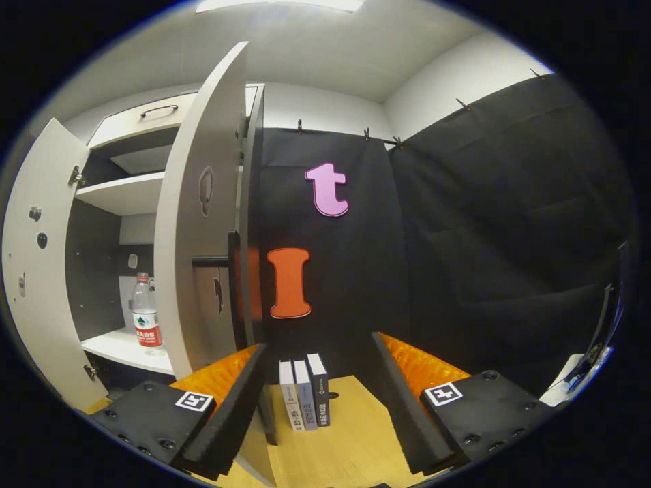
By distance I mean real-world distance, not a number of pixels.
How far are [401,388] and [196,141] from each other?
23.9 cm

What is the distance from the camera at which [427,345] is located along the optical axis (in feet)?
2.741

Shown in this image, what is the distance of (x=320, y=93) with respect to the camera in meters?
1.554

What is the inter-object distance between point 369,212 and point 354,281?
36.5 centimetres

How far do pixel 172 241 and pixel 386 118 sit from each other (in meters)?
2.163

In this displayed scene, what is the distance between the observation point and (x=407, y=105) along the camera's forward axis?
1498mm

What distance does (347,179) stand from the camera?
1024mm

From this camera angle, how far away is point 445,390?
62mm

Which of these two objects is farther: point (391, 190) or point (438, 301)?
point (391, 190)

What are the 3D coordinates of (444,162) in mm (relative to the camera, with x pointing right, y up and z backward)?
(552, 424, -831)

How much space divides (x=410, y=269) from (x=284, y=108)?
5.273 feet

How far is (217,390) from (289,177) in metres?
0.981

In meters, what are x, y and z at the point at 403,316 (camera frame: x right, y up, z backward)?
(0.381, -0.391, -0.948)

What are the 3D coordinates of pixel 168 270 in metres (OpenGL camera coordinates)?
(-0.104, -0.020, -0.116)

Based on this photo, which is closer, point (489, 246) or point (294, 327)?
point (489, 246)

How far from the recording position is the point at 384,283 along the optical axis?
0.959m

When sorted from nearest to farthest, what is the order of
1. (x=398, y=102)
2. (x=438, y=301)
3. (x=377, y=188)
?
1. (x=438, y=301)
2. (x=377, y=188)
3. (x=398, y=102)

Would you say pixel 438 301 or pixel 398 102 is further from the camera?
pixel 398 102

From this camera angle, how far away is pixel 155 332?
356 millimetres

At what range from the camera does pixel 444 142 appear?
819 millimetres

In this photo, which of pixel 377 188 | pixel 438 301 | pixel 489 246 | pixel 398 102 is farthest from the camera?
pixel 398 102

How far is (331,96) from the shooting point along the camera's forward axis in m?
1.577

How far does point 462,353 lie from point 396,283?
49.3 cm
